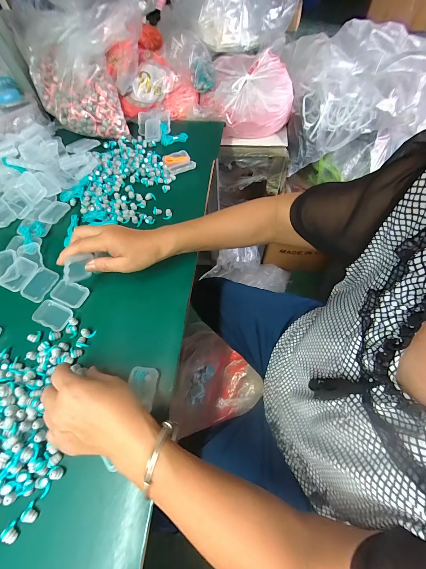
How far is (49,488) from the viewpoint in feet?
0.904

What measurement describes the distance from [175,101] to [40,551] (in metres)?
0.829

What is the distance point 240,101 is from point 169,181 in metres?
0.309

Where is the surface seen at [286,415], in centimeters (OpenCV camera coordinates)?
(10.7, 19.1, 35.9)

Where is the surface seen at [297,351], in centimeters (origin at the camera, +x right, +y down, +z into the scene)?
(13.1, 10.3, 37.9)

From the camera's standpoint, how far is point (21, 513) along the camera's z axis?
0.862ft

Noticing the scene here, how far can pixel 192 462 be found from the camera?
23.0 cm

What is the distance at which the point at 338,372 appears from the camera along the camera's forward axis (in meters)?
0.274

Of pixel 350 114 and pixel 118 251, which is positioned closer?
pixel 118 251

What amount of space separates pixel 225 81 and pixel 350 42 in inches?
13.76

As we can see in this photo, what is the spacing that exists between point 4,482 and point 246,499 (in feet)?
0.877

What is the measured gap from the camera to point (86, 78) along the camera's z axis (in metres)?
0.530

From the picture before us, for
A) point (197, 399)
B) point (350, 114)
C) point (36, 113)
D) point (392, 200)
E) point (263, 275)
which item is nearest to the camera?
point (392, 200)

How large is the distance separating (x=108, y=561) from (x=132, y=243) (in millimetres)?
342

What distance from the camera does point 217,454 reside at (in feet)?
1.366

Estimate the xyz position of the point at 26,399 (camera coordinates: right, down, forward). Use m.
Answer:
(-0.226, 0.139, 0.297)

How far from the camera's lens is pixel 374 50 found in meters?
0.663

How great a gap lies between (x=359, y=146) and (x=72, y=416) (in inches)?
36.52

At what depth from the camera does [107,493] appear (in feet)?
0.893

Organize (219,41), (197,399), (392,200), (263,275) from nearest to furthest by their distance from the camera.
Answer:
(392,200) → (219,41) → (197,399) → (263,275)

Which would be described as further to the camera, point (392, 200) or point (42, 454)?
point (42, 454)

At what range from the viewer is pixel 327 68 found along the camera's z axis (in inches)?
25.53

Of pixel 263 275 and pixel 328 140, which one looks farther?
pixel 263 275
